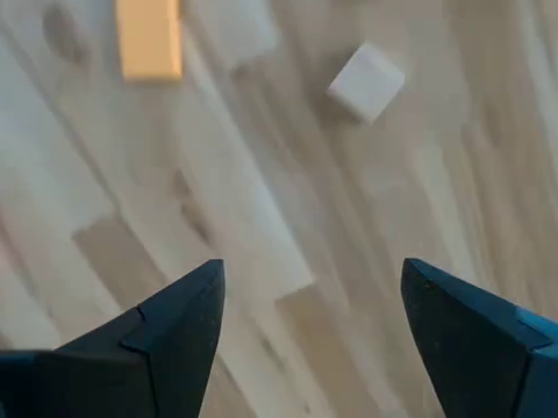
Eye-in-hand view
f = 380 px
gripper aperture needed for the pale wood block located at (365, 86) (millimetres)?
30 millimeters.
So how far away from us is the pale wood block located at (365, 86) in this picture (millimetres)?
205 millimeters.
